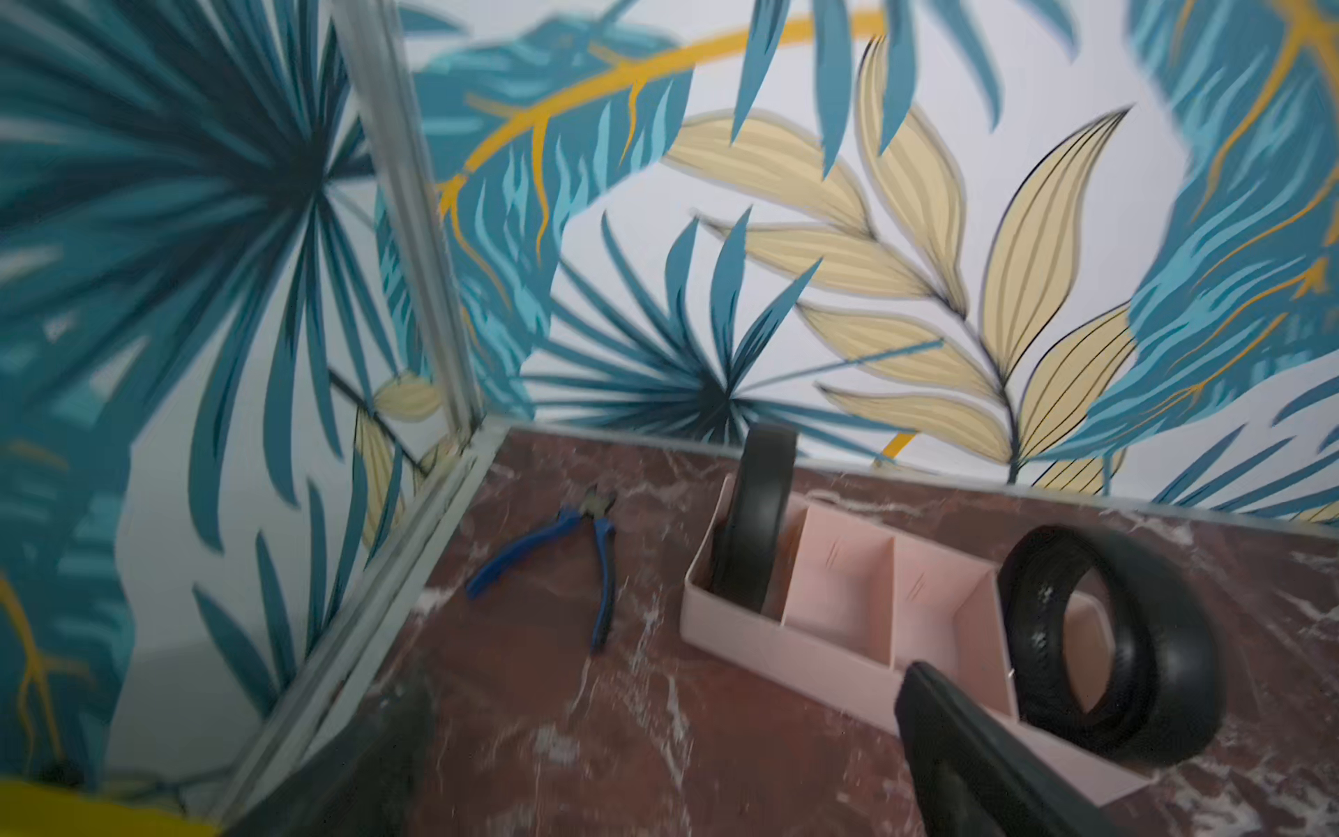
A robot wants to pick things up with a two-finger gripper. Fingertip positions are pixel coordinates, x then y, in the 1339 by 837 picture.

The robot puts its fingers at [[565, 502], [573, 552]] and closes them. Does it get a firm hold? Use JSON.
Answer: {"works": true}

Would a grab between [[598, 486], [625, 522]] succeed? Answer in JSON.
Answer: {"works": false, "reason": "slips"}

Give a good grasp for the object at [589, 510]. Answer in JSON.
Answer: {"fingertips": [[550, 509], [575, 550]]}

